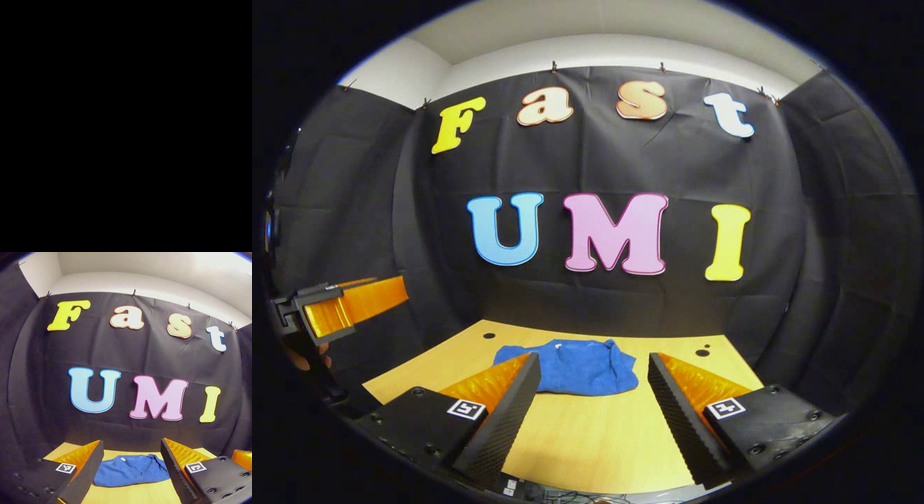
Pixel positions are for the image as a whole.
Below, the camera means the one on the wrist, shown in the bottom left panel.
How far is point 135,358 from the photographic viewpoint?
0.82 m

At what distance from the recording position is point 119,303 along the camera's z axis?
0.90 metres

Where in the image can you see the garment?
(131, 470)

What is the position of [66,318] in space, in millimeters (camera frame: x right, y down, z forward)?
(-459, -520, 810)

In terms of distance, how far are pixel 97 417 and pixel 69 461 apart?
75.2 centimetres

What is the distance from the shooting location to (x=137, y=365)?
81.6 centimetres

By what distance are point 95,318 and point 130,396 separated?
68.4cm

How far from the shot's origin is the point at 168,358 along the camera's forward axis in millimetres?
805

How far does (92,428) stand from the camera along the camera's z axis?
778mm

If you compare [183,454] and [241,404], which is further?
[241,404]

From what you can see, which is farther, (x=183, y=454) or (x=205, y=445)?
(x=205, y=445)

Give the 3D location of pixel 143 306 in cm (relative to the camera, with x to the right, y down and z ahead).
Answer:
(13.1, -65.6, 88.1)

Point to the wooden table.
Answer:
(135, 502)

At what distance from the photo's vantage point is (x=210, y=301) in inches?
36.41

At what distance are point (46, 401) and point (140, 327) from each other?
895 mm

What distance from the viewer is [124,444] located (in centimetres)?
76.9

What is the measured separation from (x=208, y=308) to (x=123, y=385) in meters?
1.20

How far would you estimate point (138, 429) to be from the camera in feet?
2.54
